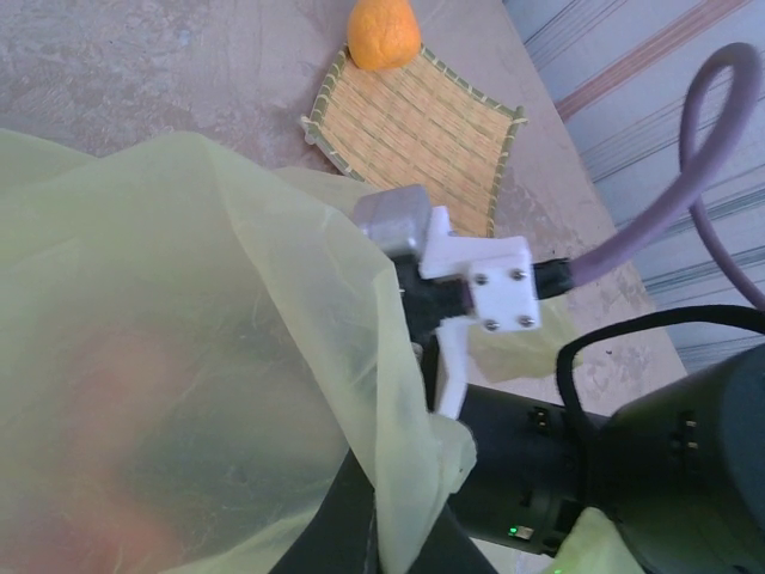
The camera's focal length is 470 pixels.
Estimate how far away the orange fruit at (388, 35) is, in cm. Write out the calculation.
True span ≈ 6.3 cm
Endpoints: (348, 35), (420, 35)
Span in the image = 420 − 348 = 72 px
Distance = focal length × true span ÷ span in the image = 470 × 6.3 ÷ 72 = 41.1 cm
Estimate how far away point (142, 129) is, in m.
0.31
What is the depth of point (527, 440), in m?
0.16
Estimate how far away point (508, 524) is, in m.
0.15
